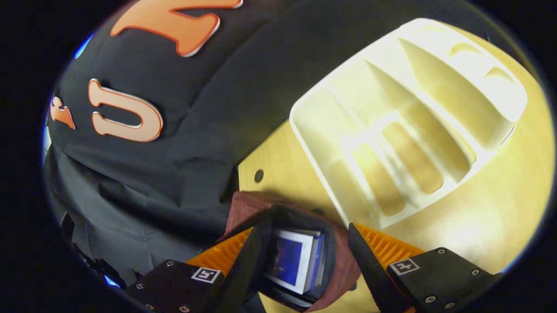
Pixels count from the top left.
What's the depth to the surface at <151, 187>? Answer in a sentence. The estimated depth of the surface at <151, 187> from the camera is 23.6in.
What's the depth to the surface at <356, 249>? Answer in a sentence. The estimated depth of the surface at <356, 249> from the camera is 4.1in.
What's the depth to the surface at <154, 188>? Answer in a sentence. The estimated depth of the surface at <154, 188> from the camera is 24.1in.
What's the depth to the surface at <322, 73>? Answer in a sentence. The estimated depth of the surface at <322, 73> from the camera is 18.3in.
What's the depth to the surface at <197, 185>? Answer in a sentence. The estimated depth of the surface at <197, 185> from the camera is 29.1in.
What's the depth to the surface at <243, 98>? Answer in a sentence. The estimated depth of the surface at <243, 98> from the camera is 18.9in.
